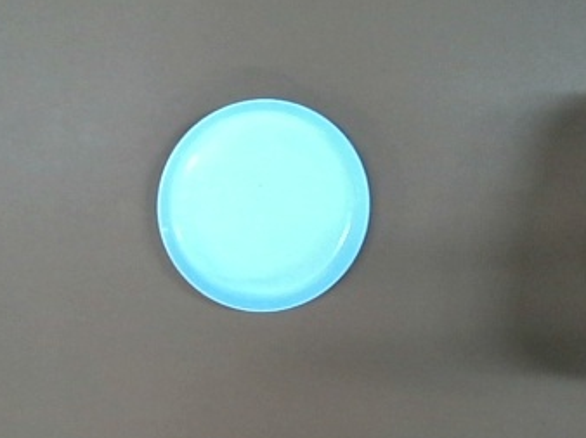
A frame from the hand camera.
Query: Check whether the light blue plate @ x=264, y=198 measures more than 40 cm from side to side. (yes/no)
Result: No.
Query: How far away does the light blue plate @ x=264, y=198 sit from the point where this was shot, in cm?
Result: 60.4 cm or so.
